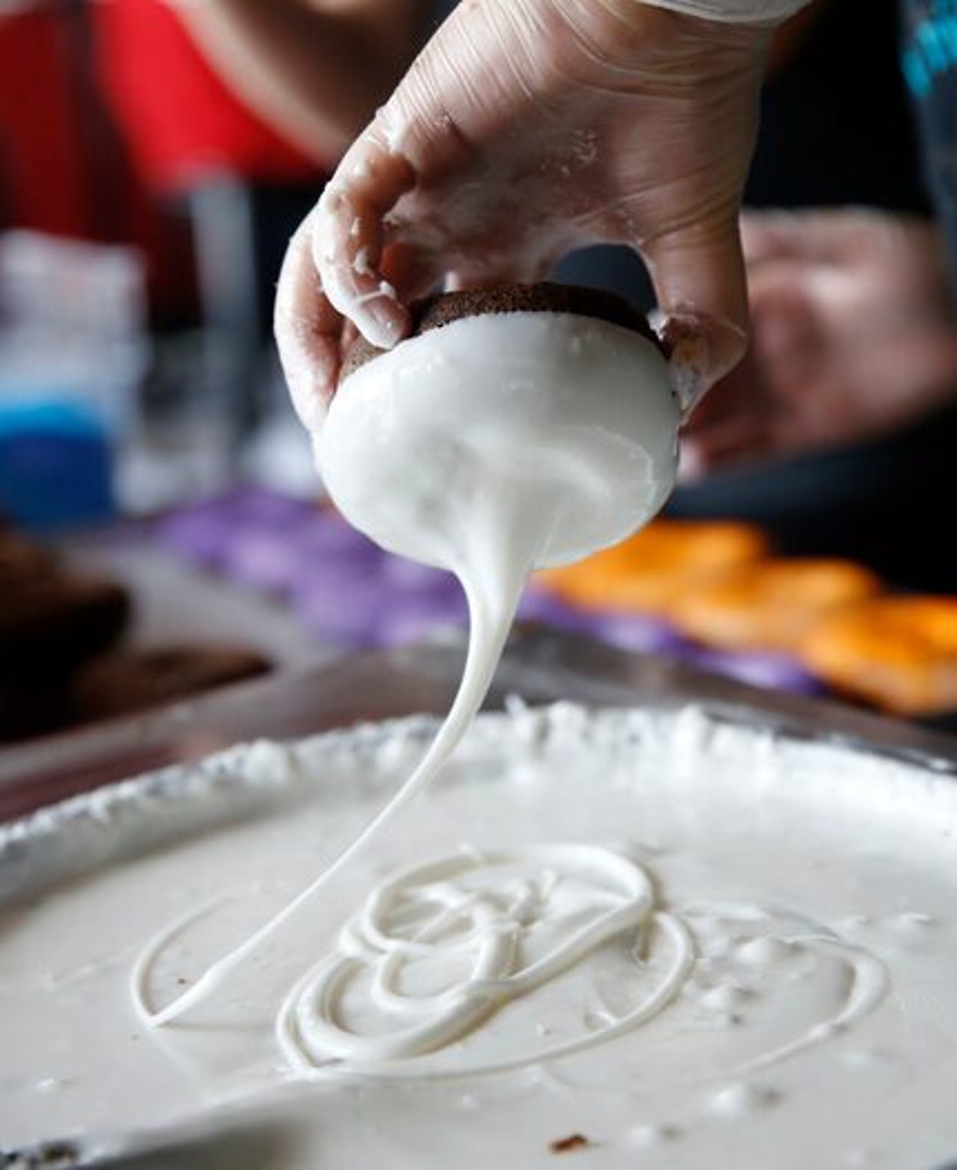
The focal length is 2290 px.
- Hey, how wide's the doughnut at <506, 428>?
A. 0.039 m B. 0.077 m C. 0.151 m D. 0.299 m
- B. 0.077 m
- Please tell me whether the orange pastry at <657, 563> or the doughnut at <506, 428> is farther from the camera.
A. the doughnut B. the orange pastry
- B. the orange pastry
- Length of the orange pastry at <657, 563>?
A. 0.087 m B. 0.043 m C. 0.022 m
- A. 0.087 m
